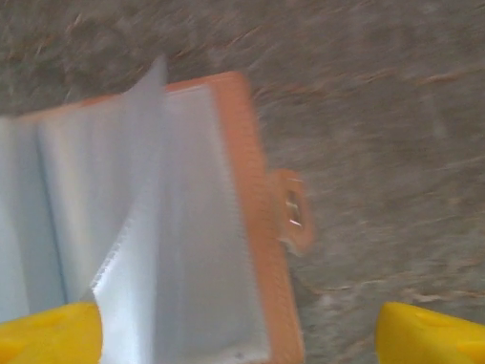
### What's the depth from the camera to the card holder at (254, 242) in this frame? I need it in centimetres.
13.9

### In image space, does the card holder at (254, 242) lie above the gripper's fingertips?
yes

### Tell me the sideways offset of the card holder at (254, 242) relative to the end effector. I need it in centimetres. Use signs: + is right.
+0.5

